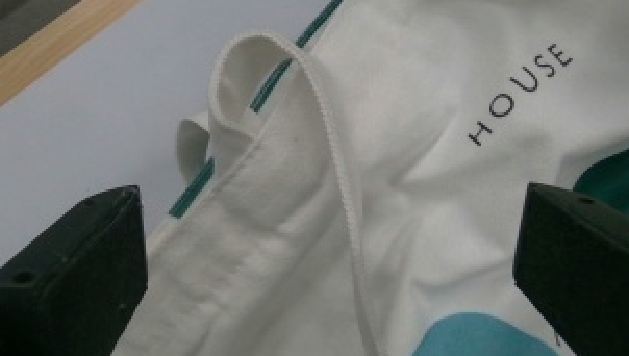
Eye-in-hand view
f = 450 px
Prompt: Give an estimate of the distance between the point at column 588, row 92 and the point at column 492, row 34.
A: 0.021 m
B: 0.041 m
Response: B

Prompt: What's the distance from my viewpoint to the point at column 580, row 346?
A: 0.084 m
B: 0.182 m
C: 0.039 m
D: 0.018 m
Response: A

Prompt: Check which of the point at column 69, row 186 and the point at column 492, row 34 is farther from the camera.
A: the point at column 69, row 186
B: the point at column 492, row 34
Response: A

Prompt: The point at column 107, row 82 is how far from the camera?
A: 0.331 m
B: 0.157 m
C: 0.696 m
Response: A

Prompt: The point at column 536, row 332 — depth?
A: 0.156 m
B: 0.253 m
C: 0.096 m
Response: A

Prompt: Tell me the distance from the viewpoint to the point at column 475, row 190.
A: 0.109 m
B: 0.175 m
Response: B

Prompt: Q: distance between the point at column 580, row 346 and the point at column 475, row 190?
A: 0.052 m
B: 0.028 m
C: 0.095 m
D: 0.176 m
Response: C

